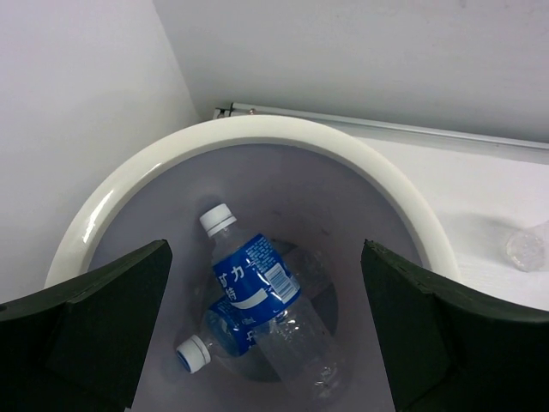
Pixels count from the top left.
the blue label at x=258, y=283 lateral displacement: 1.0 centimeters to the left.
